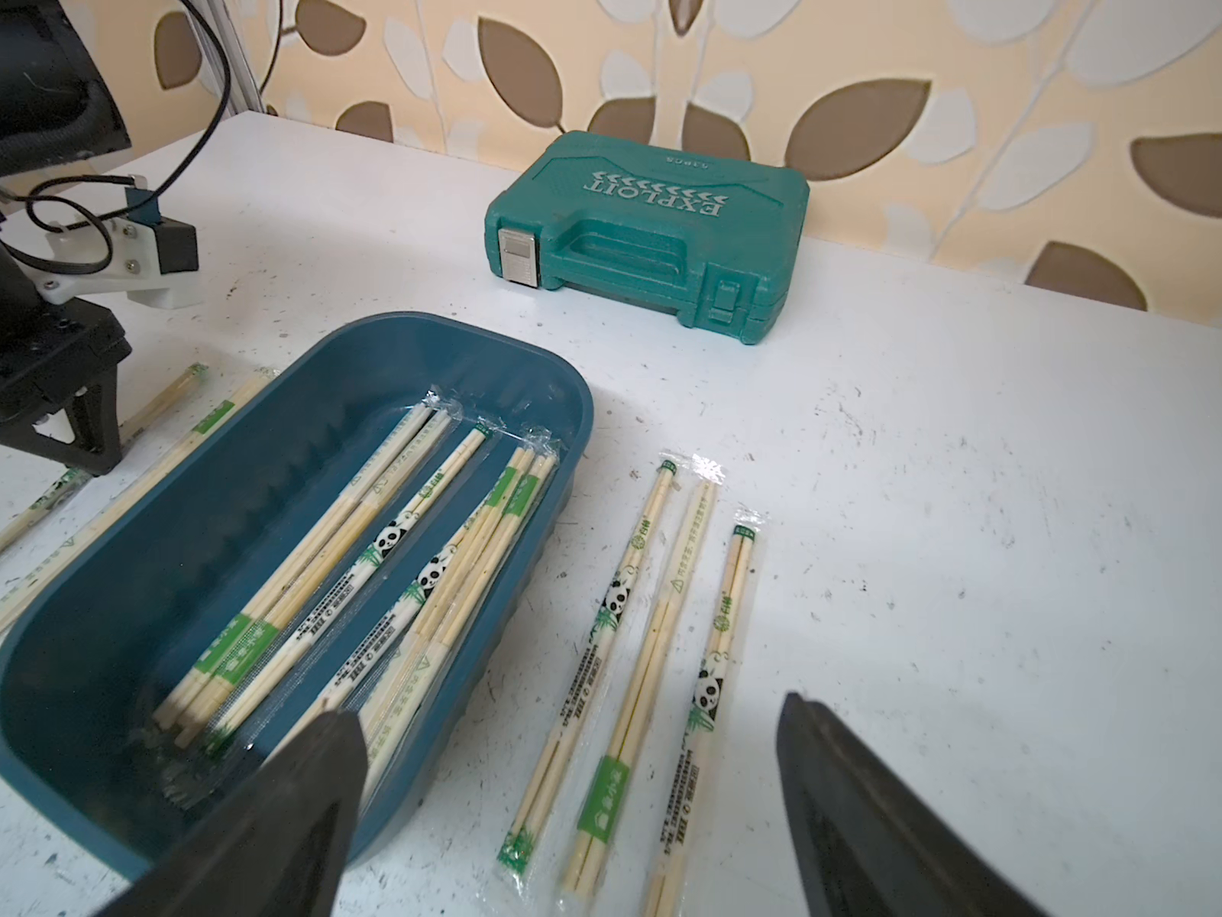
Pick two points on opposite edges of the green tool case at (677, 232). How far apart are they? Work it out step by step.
Real size ≈ 24.2 cm
Endpoints: (508, 188), (794, 263)
Size in pixels = sqrt((794 - 508)^2 + (263 - 188)^2) = 296 px
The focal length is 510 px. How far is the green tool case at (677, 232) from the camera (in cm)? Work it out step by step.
Depth = focal length * real size / size in pixels = 510 * 24.2 / 296 = 41.7 cm
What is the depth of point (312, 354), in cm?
28.9
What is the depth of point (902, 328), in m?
0.42
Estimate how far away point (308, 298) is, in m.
0.44
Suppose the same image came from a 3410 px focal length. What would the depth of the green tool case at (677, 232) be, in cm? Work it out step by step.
Depth = focal length * real size / size in pixels = 3410 * 24.2 / 296 = 278.8 cm
